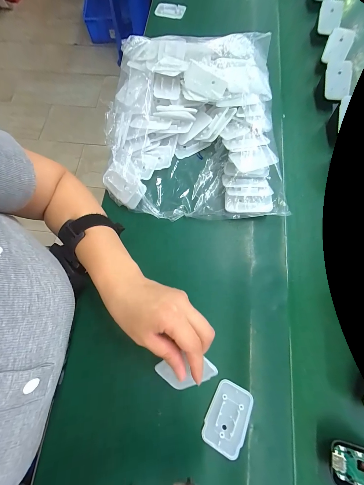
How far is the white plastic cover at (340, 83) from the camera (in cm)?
35.4
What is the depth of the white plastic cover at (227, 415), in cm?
24.3
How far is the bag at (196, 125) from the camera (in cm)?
33.2
